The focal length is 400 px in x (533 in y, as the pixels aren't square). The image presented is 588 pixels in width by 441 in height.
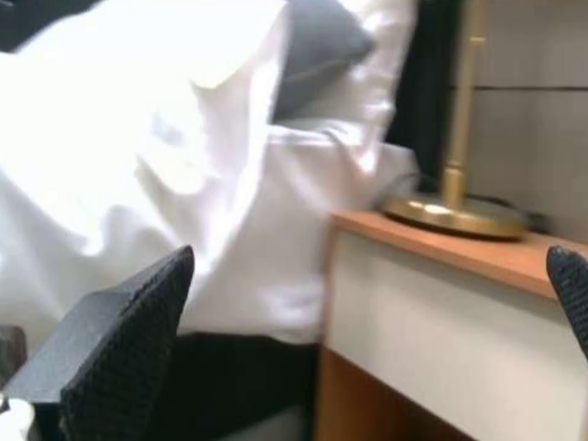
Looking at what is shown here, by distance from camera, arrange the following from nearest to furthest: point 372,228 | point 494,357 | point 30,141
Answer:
point 30,141, point 494,357, point 372,228

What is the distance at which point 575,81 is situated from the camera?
1.946ft

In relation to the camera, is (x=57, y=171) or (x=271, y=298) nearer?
(x=57, y=171)

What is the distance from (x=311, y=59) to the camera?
1.840 feet

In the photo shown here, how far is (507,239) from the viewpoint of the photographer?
1.785 feet

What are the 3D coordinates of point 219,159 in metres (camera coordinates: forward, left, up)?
(0.365, 0.065, 0.040)

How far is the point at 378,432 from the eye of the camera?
2.457 feet

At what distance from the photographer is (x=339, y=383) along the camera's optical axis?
2.183 ft

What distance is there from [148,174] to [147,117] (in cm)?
3.5

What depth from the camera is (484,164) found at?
2.341 feet

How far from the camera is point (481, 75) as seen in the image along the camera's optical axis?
2.334ft

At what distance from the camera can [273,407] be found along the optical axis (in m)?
0.610

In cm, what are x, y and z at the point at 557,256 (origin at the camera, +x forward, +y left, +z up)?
(10.9, -7.6, -0.8)

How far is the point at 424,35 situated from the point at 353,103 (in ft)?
0.734

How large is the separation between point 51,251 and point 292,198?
310 mm

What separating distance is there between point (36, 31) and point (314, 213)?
0.342m

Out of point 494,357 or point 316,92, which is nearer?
point 494,357

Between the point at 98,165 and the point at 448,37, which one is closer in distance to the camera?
the point at 98,165

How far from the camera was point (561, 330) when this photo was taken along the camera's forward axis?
356 mm

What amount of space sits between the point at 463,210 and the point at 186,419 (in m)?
0.413

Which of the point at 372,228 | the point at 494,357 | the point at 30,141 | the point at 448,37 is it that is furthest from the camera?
the point at 448,37

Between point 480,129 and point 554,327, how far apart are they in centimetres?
42.2

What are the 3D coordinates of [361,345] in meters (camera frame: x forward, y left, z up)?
(0.560, -0.096, -0.134)
